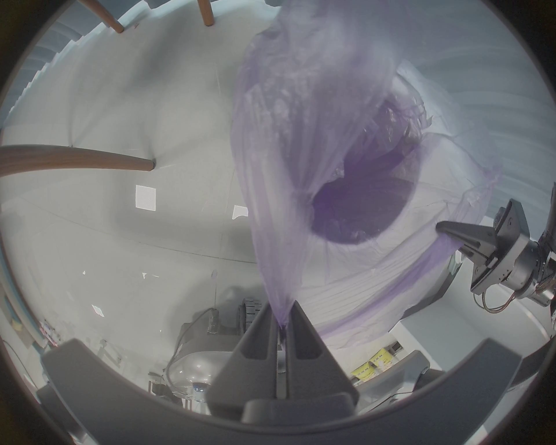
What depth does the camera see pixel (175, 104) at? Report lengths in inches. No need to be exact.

About 10 inches.

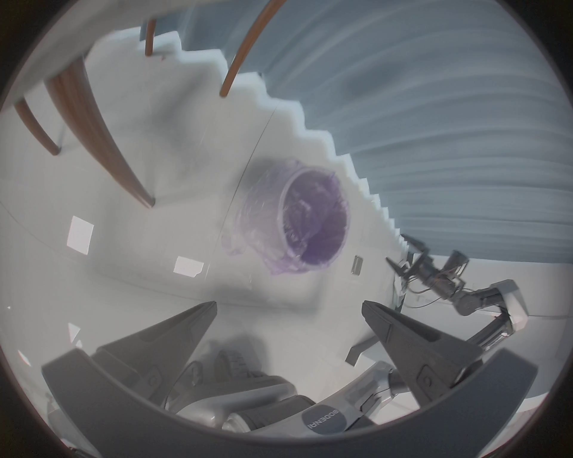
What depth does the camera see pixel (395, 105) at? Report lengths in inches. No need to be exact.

About 15 inches.

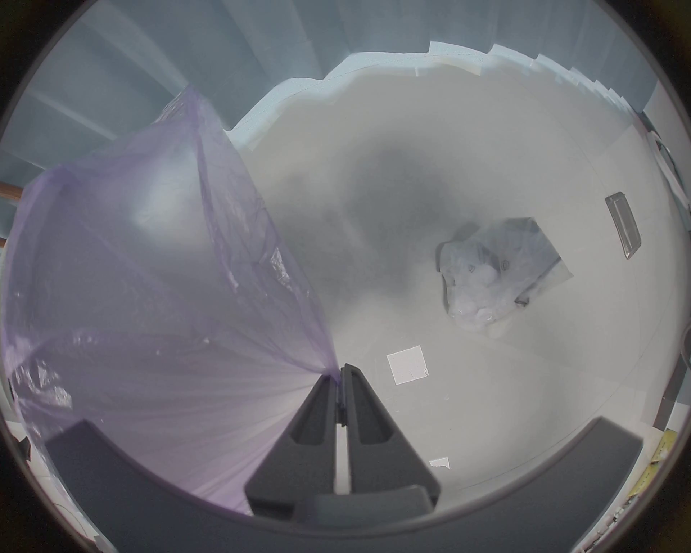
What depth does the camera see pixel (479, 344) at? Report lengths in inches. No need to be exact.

About 7 inches.

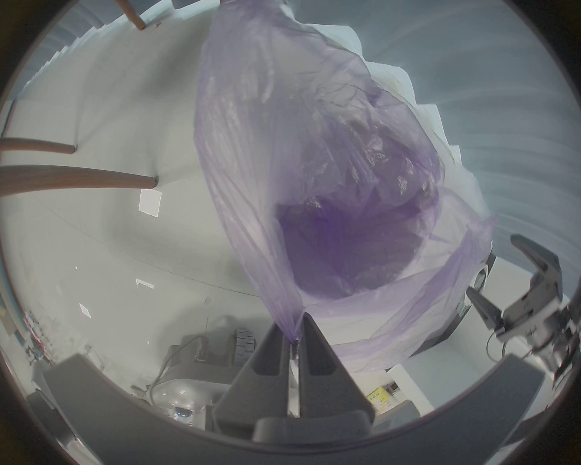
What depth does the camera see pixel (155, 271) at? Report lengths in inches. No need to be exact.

About 13 inches.

